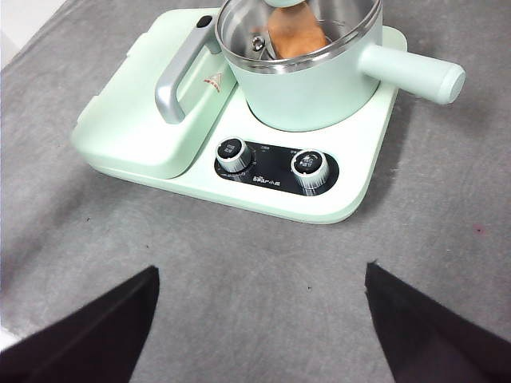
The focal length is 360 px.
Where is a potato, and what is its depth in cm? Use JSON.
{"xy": [295, 33], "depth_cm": 33.0}
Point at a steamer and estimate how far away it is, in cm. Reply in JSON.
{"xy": [307, 88], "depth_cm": 32.4}
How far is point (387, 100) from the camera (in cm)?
36.4
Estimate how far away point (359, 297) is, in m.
0.328
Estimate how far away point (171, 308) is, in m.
0.376
